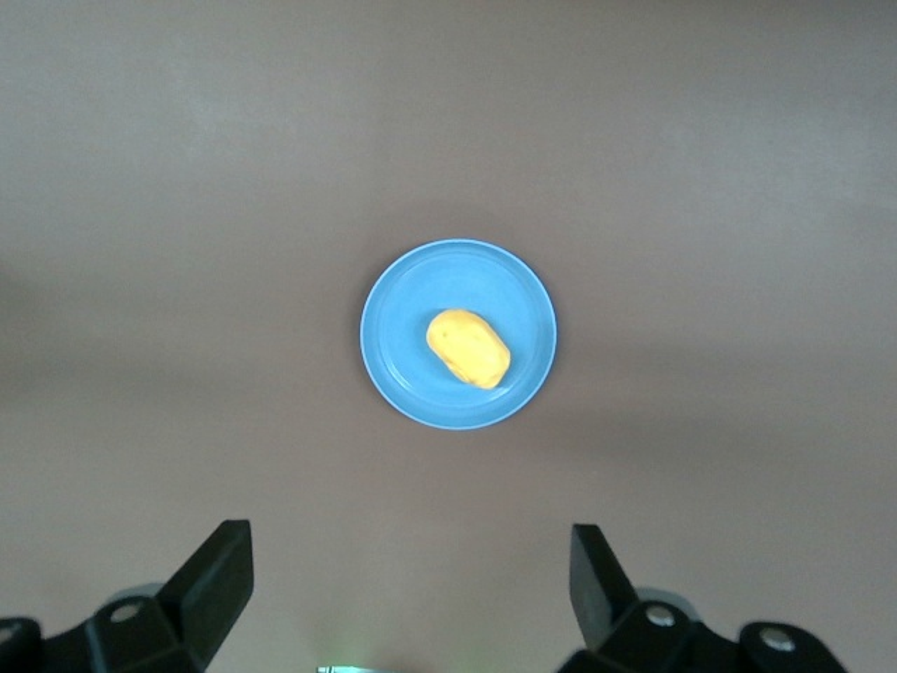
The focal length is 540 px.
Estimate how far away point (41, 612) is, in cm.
64.8
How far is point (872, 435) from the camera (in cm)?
59.4
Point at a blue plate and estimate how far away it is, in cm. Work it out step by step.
Location: (468, 274)
Edge pixels: (360, 335), (555, 335)
Size in the image = 555 − 360 = 195 px
Real size ≈ 19.7 cm
Depth = focal length × real size ÷ size in the image = 540 × 19.7 ÷ 195 = 54.6 cm
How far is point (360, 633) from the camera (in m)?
0.655
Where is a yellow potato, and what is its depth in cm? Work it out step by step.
Location: (463, 337)
Edge pixels: (440, 314), (500, 381)
Size in the image = √((500 − 440)² + (381 − 314)²) = 90 px
Real size ≈ 8.8 cm
Depth = focal length × real size ÷ size in the image = 540 × 8.8 ÷ 90 = 52.8 cm
